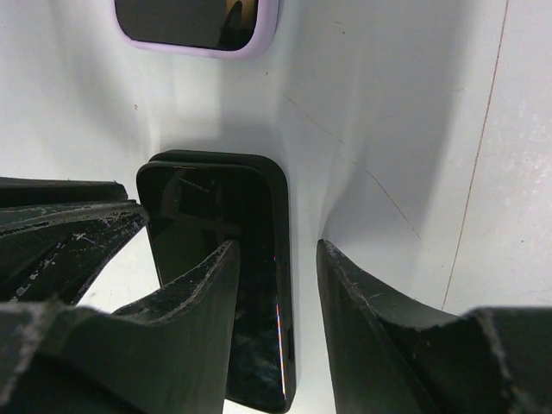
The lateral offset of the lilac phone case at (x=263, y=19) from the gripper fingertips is 3 mm left.
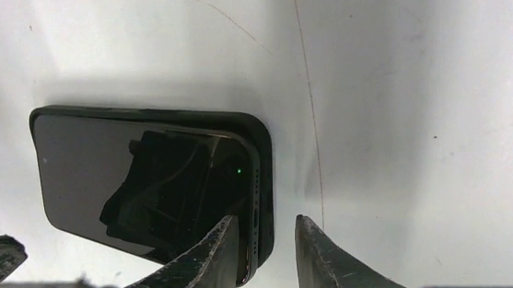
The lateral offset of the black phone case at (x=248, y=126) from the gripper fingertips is 6 mm left.
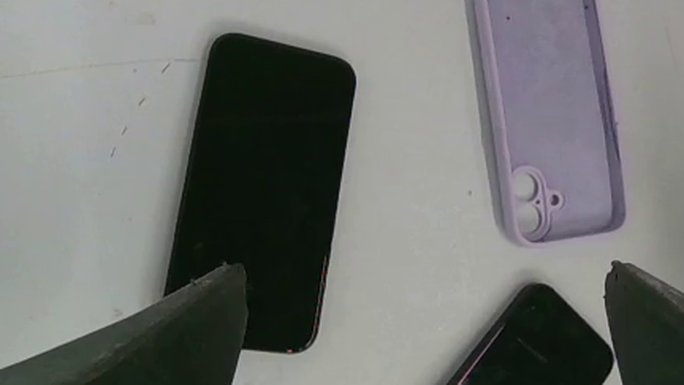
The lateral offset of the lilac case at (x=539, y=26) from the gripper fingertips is 66 mm right.
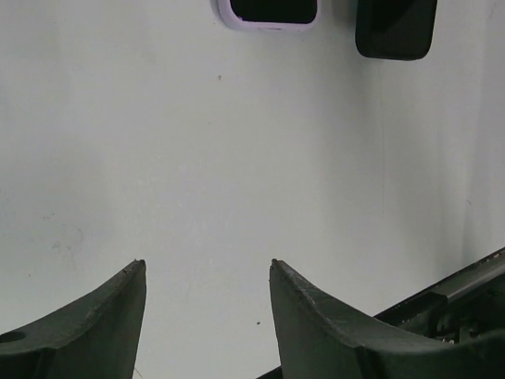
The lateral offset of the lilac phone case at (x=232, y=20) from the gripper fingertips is 16 mm right.
